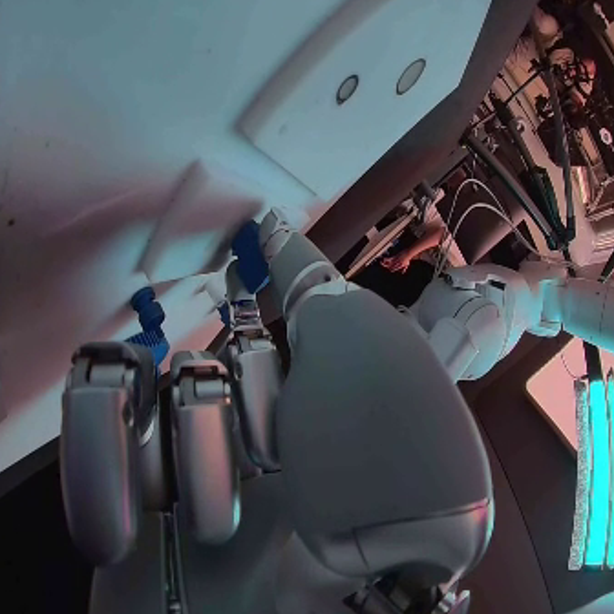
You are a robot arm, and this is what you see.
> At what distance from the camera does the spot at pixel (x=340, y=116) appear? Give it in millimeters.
105 millimetres
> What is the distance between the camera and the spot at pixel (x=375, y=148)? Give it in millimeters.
174 millimetres
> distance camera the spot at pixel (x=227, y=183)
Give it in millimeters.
93 millimetres
